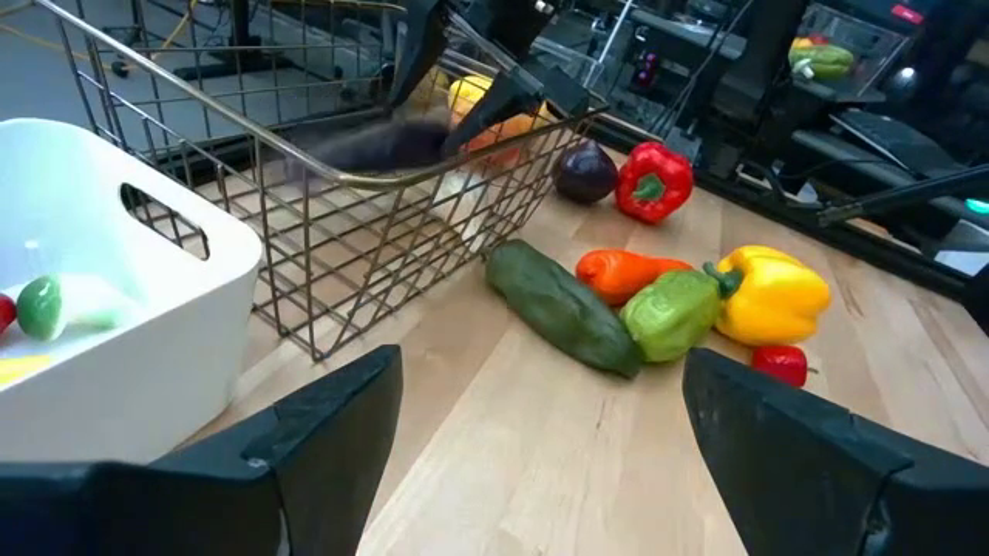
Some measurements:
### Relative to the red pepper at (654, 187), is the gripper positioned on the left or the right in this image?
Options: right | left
left

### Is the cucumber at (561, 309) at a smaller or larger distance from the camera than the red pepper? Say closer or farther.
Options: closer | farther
closer

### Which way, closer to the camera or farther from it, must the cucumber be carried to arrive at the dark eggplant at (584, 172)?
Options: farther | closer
farther

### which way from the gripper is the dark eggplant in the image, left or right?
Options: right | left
right

